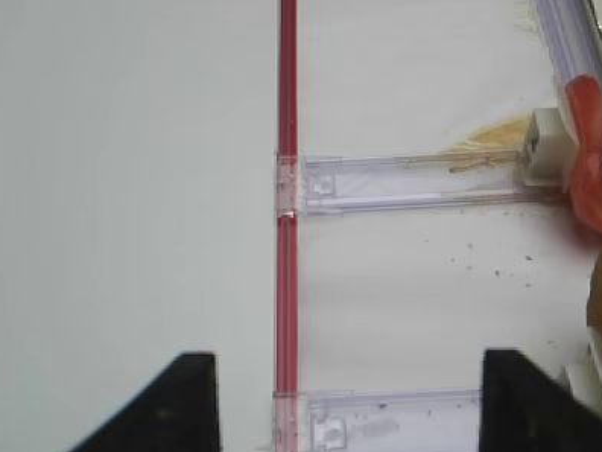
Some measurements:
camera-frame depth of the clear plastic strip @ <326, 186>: 411 millimetres
